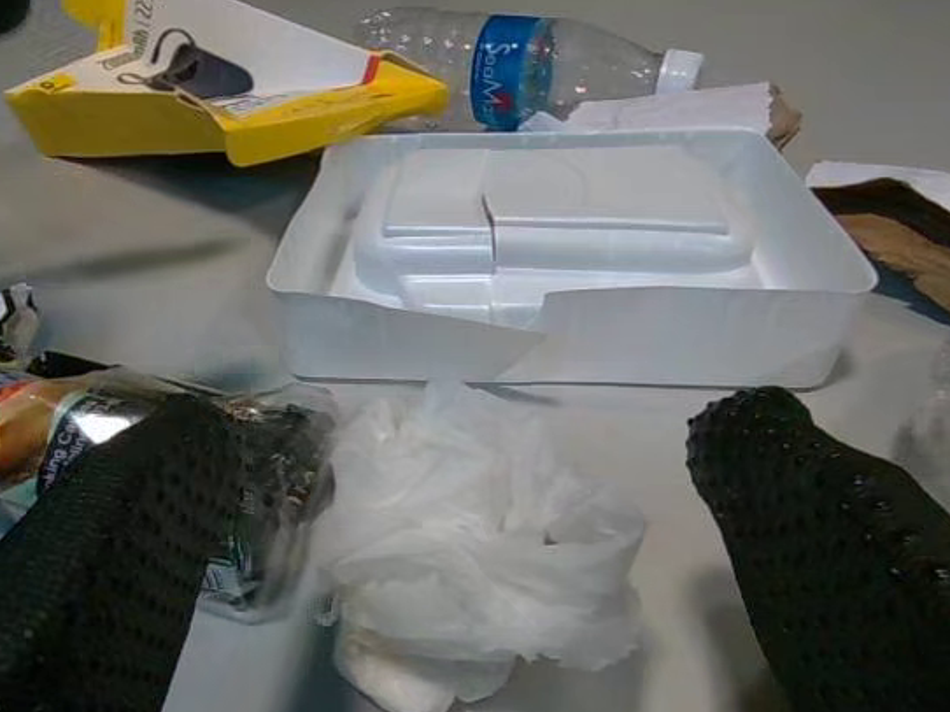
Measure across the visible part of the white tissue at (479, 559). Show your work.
Actual span ≈ 5.1 cm
Edge pixels: (426, 393), (513, 663)
Span in pixels = √((513 - 426)² + (663 - 393)²) = 284 px
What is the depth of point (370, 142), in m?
0.25
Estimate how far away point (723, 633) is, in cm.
12.8
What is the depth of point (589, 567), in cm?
10.4
